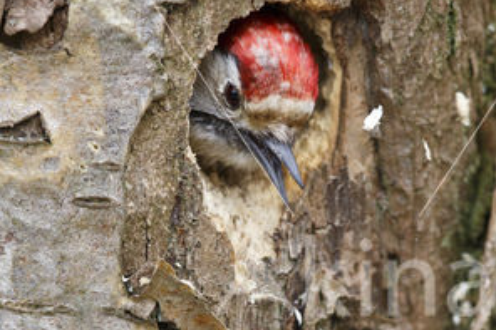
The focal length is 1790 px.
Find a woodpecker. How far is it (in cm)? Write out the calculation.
Location: (253, 99)
Edge pixels: (233, 183), (273, 10)
Apparent span = √((273 - 233)² + (183 - 10)²) = 178 px
Actual span ≈ 3.9 cm
Depth = focal length × actual span / apparent span = 1790 × 3.9 / 178 = 39.2 cm
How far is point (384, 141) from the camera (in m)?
0.348
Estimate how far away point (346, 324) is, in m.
0.349
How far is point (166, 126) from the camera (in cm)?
32.4
